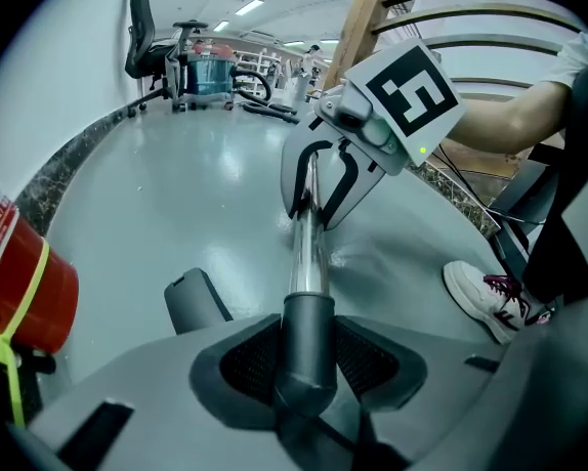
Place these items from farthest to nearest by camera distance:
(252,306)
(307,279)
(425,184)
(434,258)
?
(425,184)
(434,258)
(252,306)
(307,279)

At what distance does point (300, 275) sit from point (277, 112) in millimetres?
1120

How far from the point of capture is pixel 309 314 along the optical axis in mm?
94

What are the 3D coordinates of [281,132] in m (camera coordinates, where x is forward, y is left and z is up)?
(0.619, 0.063, 0.455)

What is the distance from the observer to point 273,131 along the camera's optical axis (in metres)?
0.606

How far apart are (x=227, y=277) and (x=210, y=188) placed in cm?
18.8

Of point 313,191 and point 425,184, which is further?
point 425,184

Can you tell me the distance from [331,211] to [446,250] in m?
0.392

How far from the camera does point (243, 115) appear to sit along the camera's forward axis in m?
0.789

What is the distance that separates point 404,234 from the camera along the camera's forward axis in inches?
11.70

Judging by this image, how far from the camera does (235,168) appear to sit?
0.335 metres

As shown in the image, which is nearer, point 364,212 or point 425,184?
point 364,212

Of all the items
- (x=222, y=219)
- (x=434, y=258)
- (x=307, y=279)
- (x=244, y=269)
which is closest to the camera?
(x=307, y=279)

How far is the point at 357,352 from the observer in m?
0.063

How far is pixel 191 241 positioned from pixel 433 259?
1.511 ft

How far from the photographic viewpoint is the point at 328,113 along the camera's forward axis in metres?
0.121

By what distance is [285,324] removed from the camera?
9.6cm

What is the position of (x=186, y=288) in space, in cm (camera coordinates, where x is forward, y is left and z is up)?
(13.1, 10.5, -5.0)

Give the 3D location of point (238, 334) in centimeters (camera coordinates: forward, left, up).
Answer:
(6.3, 2.7, -4.6)

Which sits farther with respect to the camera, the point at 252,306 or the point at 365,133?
the point at 252,306

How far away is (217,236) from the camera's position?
0.205m

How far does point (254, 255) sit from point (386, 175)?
60.7 cm

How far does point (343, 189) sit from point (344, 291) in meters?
0.126
